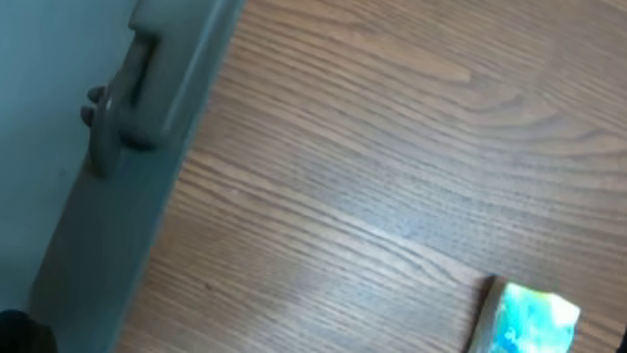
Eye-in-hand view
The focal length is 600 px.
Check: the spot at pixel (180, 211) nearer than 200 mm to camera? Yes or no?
No
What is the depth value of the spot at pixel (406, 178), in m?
The depth is 0.39 m.
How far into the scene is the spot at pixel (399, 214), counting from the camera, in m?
About 0.39 m from the camera.
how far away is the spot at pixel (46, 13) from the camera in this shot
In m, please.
Roughly 0.38 m.
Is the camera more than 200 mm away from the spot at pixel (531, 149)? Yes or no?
Yes
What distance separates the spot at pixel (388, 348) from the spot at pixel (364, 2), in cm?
I'd say 23 cm.
